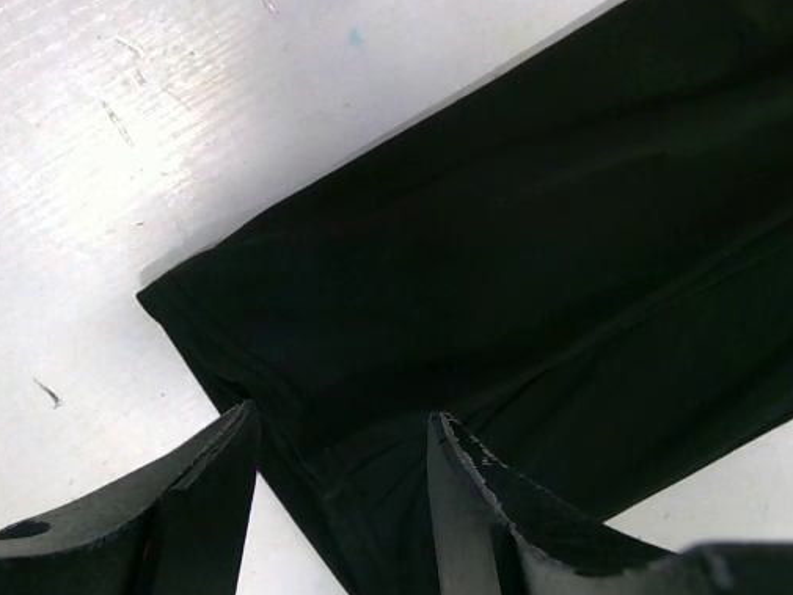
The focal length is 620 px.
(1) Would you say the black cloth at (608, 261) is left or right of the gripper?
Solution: Right
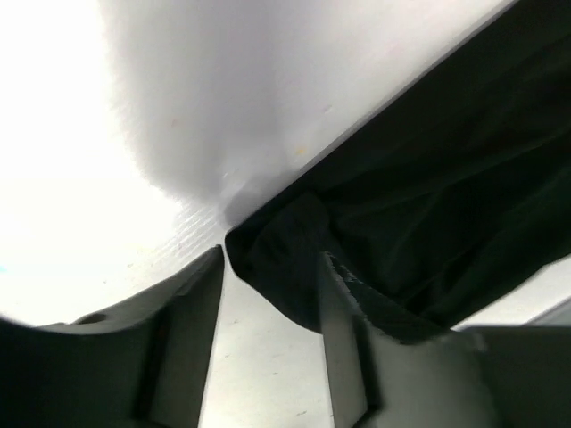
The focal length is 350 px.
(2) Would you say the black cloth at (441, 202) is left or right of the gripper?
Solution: Right
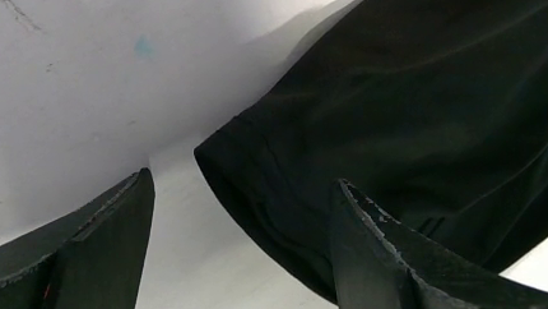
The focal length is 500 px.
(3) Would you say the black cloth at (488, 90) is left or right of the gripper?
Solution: Right
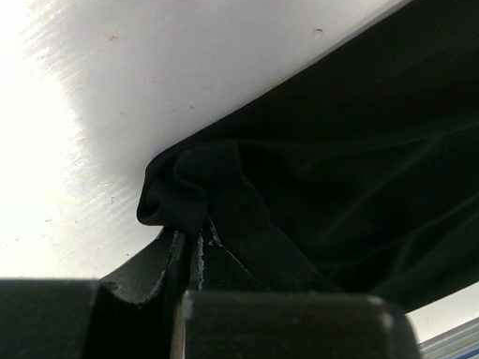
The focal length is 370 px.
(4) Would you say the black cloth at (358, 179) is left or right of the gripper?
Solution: Right
